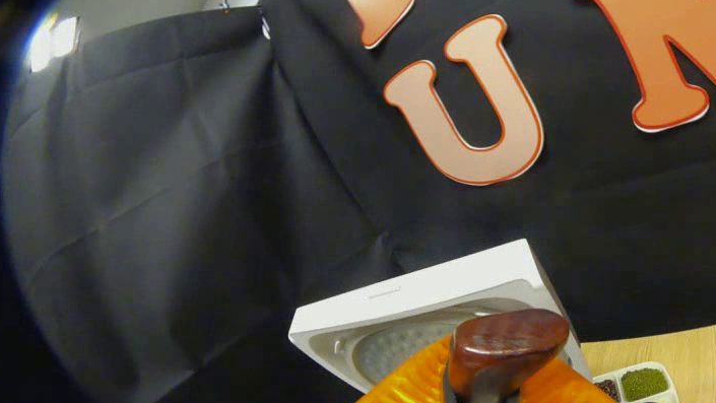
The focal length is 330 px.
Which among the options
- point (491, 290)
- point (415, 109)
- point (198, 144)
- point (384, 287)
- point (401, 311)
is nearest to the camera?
point (491, 290)

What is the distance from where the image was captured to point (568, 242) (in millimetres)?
499

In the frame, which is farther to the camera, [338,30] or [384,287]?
[338,30]

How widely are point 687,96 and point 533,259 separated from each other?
1.258 feet

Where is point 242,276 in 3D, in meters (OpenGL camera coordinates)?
(-0.312, -0.211, -0.790)

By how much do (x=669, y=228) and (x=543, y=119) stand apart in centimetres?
30.2

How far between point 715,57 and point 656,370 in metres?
0.532

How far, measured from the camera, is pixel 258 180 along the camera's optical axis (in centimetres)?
85.9

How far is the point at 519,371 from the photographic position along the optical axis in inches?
2.92

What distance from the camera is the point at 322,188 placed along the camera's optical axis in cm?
92.6

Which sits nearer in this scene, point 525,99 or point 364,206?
point 525,99

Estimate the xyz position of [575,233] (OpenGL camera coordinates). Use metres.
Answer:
(0.379, -0.072, -0.481)

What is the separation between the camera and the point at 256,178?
0.855 meters

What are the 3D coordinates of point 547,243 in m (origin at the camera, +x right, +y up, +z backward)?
(0.352, -0.095, -0.533)

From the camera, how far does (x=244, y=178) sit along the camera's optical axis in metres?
0.834

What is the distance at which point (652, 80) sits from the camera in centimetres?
27.0

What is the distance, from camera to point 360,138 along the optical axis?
778 mm

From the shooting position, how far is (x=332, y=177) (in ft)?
3.047

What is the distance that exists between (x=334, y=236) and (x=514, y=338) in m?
0.855

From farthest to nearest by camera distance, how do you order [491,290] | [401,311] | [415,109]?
1. [415,109]
2. [401,311]
3. [491,290]

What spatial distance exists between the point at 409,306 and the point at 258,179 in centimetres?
74.8

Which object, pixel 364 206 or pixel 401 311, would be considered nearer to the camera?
pixel 401 311

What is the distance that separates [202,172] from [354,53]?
49.5 centimetres
